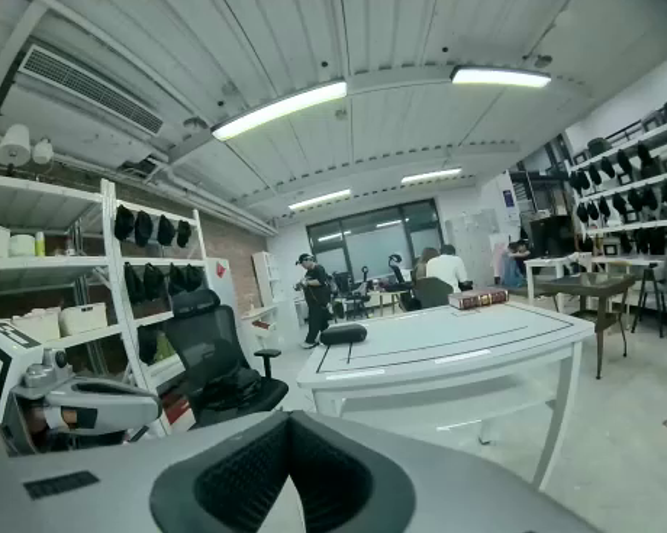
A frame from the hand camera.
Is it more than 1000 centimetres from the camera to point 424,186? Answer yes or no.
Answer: No.
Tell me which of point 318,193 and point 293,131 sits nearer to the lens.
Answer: Point 293,131.
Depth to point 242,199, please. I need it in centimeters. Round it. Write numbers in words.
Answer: Four hundred six centimetres.
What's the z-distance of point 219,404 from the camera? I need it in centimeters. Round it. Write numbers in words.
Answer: Ninety-two centimetres.
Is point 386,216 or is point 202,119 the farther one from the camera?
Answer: Point 386,216.
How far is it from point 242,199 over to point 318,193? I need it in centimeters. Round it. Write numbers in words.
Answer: One hundred sixty-six centimetres.
